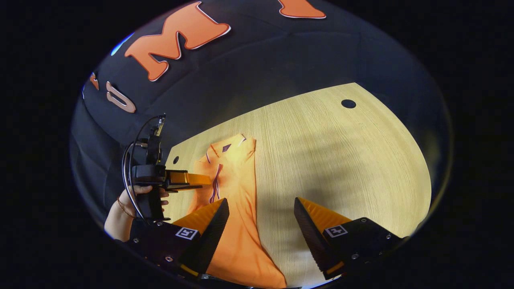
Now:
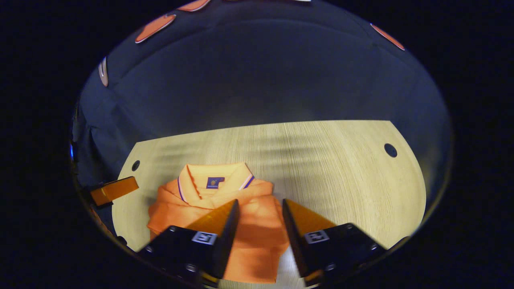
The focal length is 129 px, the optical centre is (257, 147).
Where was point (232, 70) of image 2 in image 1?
[217, 87]
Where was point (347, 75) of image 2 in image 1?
[285, 63]
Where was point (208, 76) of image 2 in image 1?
[207, 94]
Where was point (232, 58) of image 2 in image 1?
[214, 81]
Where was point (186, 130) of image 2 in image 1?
[206, 128]
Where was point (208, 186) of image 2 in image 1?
[223, 152]
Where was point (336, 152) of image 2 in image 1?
[296, 115]
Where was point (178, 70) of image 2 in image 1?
[188, 95]
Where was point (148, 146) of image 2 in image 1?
[182, 146]
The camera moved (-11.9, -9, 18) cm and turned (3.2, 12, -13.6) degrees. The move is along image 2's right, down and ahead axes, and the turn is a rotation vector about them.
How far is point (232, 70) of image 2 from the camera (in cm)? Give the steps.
In image 1: (217, 87)
Lens distortion: too large to triangulate
Depth: about 21.1 cm
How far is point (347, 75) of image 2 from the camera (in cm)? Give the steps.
In image 1: (285, 63)
Lens distortion: too large to triangulate
Depth: about 20.0 cm
